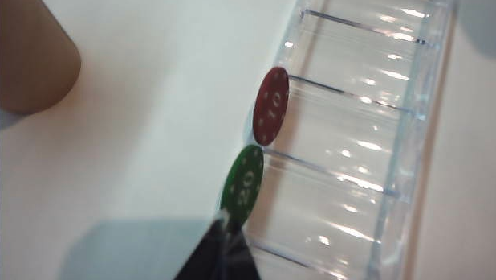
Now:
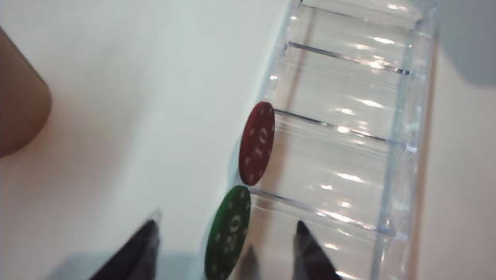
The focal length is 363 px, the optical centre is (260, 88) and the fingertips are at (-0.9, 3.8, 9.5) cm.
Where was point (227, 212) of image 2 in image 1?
[241, 168]
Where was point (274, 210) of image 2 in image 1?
[286, 170]
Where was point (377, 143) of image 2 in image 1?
[388, 111]
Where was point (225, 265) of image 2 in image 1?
[239, 215]
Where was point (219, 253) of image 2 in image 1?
[233, 204]
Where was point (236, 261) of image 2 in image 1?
[249, 212]
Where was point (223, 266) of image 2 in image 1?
[236, 216]
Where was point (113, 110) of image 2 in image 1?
[137, 72]
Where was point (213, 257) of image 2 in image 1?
[227, 206]
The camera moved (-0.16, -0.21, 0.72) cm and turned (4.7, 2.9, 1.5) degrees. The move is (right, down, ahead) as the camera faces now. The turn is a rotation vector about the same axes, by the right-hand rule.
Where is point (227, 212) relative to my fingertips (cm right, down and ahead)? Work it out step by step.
Match in image 1: (241, 168)
Lens distortion: small
Corrected for the turn = (241, 168) rotated by (-4.7, -2.9, -1.5) degrees = (224, 201)
Disparity in y = 201 - 212 = -11 px
Pixels from centre = 201 - 88 = 113 px
Depth = (focal length * move down - pixels from centre * move ahead) / disparity = (363 * (-0.21) - 113 * 0.72) / (-11) = (-76.23 - 81.36) / (-11) = -157.59 / (-11) = 14.3 cm
Right of the camera = (x - centre x) * depth / focal length = (227 - 260) * 14.3 / 363 = -1.3 cm
Down from the camera = (y - centre y) * depth / focal length = (212 - 88) * 14.3 / 363 = 4.9 cm
From the fingertips = (right, down, depth) - fingertips = (-1.3, 4.9, 14.3) - (-0.9, 3.8, 9.5) = (-0.4, 1.1, 4.8) cm
If I closed now, would that point be between the fingertips? no
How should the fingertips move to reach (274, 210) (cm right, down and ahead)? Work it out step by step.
Match in image 1: (286, 170)
Lens distortion: small, but the shift is too small to rely on once the turn is undone
Depth by eye: about 17.2 cm
Right of the camera = (x - centre x) * depth / focal length = (274 - 260) * 17.2 / 363 = 0.7 cm
Down from the camera = (y - centre y) * depth / focal length = (210 - 88) * 17.2 / 363 = 5.8 cm
From the fingertips = (right, down, depth) - fingertips = (0.7, 5.8, 17.2) - (-0.9, 3.8, 9.5) = (1.6, 2.0, 7.7) cm
If I closed now, would that point be between the fingertips? no
